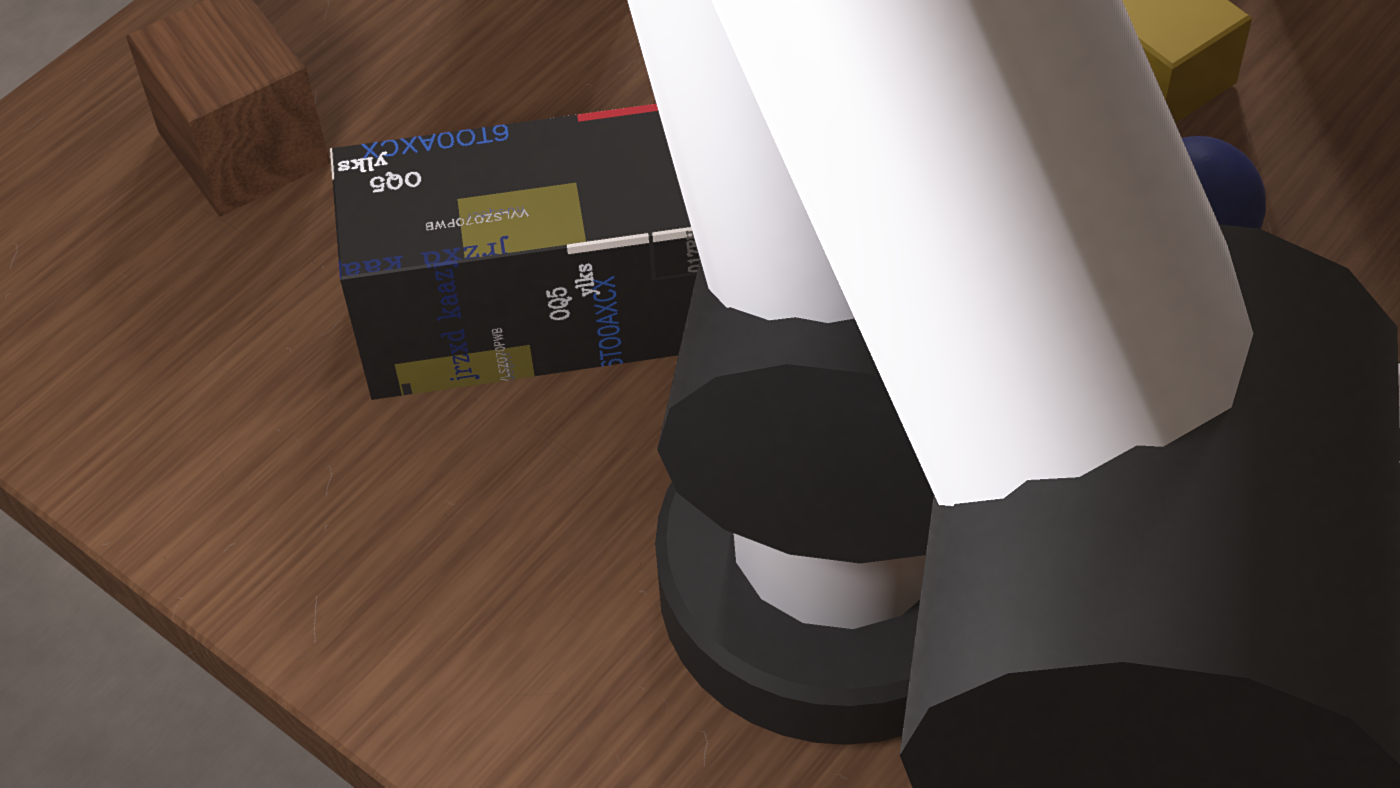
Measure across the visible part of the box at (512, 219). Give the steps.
True span ≈ 9.4 cm
Opposite edges: (499, 125), (535, 375)
Apparent span = √((535 - 499)² + (375 - 125)²) = 253 px
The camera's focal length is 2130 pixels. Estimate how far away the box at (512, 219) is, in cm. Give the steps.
Distance from the camera = focal length · true span / apparent span = 2130 · 9.4 / 253 = 79.1 cm
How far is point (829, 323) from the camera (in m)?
0.569
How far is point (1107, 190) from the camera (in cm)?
39.8
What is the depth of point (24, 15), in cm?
201.6
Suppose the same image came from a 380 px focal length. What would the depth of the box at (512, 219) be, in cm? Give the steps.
Distance from the camera = focal length · true span / apparent span = 380 · 9.4 / 253 = 14.1 cm
